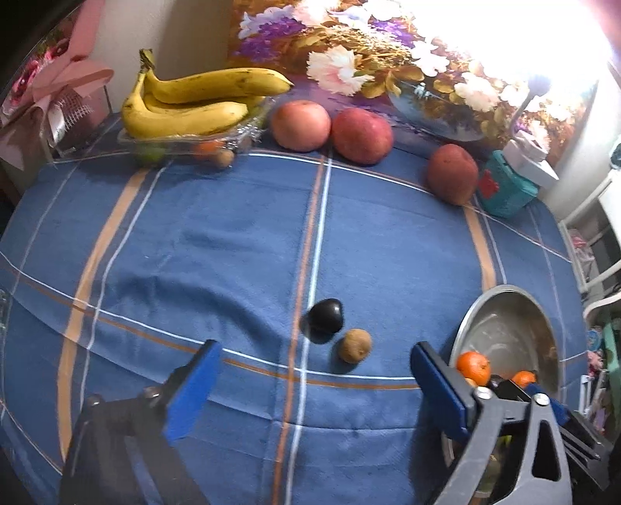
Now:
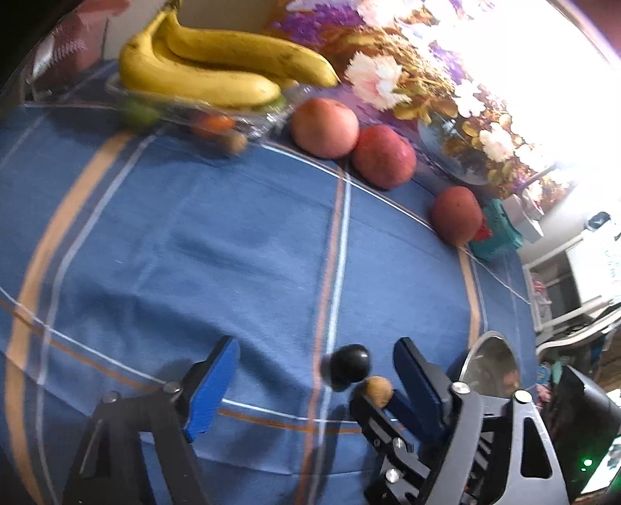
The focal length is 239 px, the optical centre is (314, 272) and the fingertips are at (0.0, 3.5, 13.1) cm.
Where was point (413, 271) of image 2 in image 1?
[401, 232]
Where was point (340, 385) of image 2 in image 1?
[318, 336]
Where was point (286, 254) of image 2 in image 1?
[268, 232]
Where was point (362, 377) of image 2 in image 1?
[338, 328]
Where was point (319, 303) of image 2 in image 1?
[299, 267]
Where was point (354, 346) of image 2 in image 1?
[329, 300]
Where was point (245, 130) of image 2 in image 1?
[226, 146]
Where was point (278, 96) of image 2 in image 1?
[246, 113]
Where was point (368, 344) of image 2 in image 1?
[351, 301]
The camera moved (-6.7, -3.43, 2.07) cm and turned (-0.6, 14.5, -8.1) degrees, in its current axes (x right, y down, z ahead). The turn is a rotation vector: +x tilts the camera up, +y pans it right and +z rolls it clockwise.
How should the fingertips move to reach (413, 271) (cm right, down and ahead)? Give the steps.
Match in image 1: (401, 232)
Lens distortion: small
Without the rotation = (401, 232) rotated by (0.6, -14.5, 8.1) degrees = (342, 240)
Parallax in x = 342 - 413 = -71 px
Pixels from centre = 342 - 314 = 28 px
Depth = (focal length * move right - pixels from centre * move ahead) / parallax = (239 * (-6.7) - 28 * 2.07) / (-71) = (-1601.3 - 57.96) / (-71) = -1659.26 / (-71) = 23.4 cm
Right of the camera: about 10.3 cm
Down from the camera: about -0.1 cm
From the fingertips = (right, down, depth) - fingertips = (10.3, -0.1, 23.4) - (0.0, 3.5, 13.1) = (10.3, -3.6, 10.3) cm
Would closing now pinch that exact spot? no
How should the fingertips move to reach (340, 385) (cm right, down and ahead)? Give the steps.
Match in image 1: (318, 336)
Lens distortion: small
Without the rotation = (318, 336) rotated by (0.6, -14.5, 8.1) degrees = (247, 331)
Parallax in x = 247 - 340 = -93 px
Pixels from centre = 247 - 314 = -67 px
Depth = (focal length * move right - pixels from centre * move ahead) / parallax = (239 * (-6.7) - (-67) * 2.07) / (-93) = (-1601.3 - (-138.69)) / (-93) = -1462.61 / (-93) = 15.7 cm
Right of the camera: about 1.9 cm
Down from the camera: about 8.0 cm
From the fingertips = (right, down, depth) - fingertips = (1.9, 8.0, 15.7) - (0.0, 3.5, 13.1) = (1.9, 4.5, 2.6) cm
Would closing now pinch that exact spot? no
